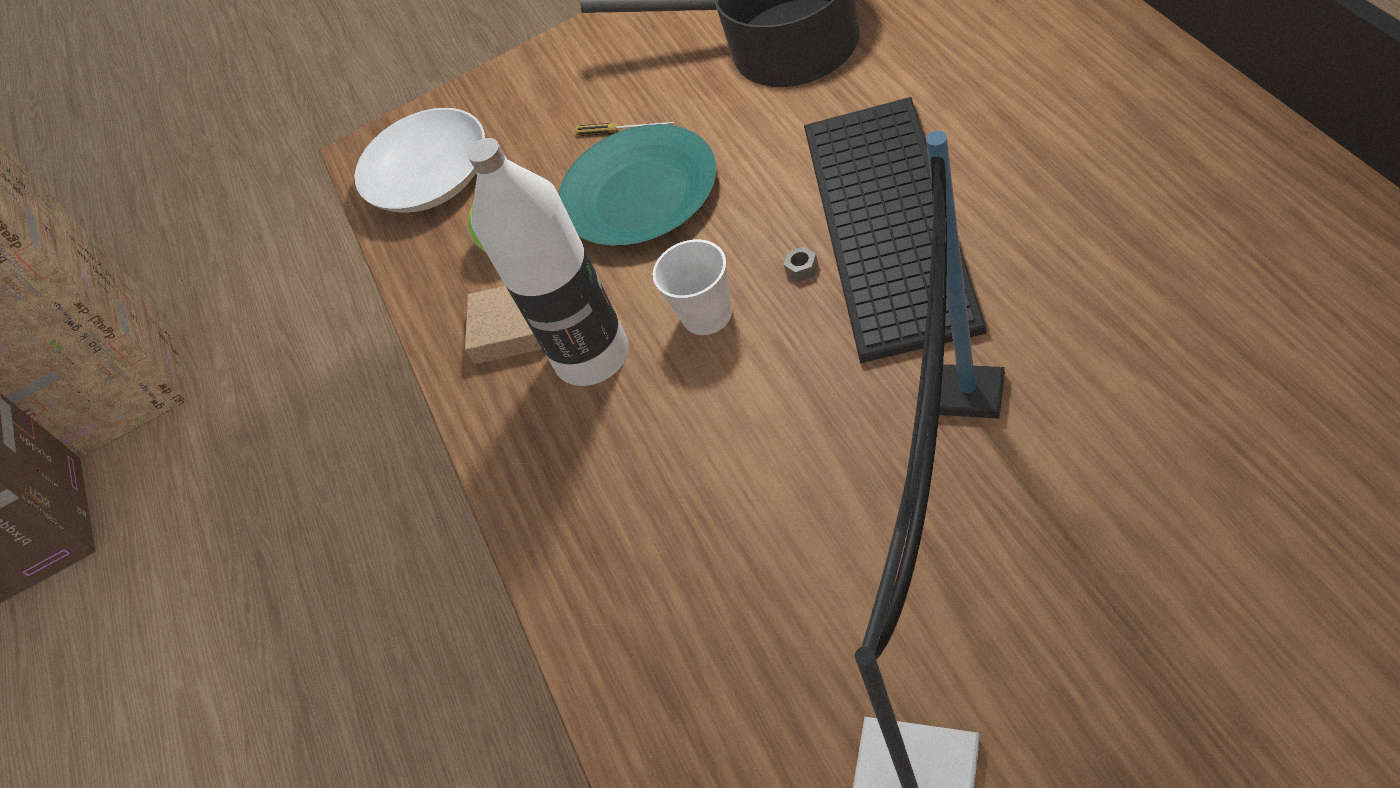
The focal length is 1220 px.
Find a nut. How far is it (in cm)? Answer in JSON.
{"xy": [799, 258], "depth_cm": 134.6}
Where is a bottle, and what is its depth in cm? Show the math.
Position in the image: (545, 267)
Edge pixels: (503, 281), (579, 239)
Span in the image = sqrt((579 - 503)^2 + (281 - 239)^2) = 87 px
Real span: about 8.5 cm
Distance from the camera = focal length * real span / span in the image = 1220 * 8.5 / 87 = 119.2 cm
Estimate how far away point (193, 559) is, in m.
2.163
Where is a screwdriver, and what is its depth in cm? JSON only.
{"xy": [605, 128], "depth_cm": 154.6}
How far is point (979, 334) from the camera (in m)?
1.233
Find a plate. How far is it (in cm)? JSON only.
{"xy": [638, 184], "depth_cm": 148.1}
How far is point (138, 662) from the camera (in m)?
2.064
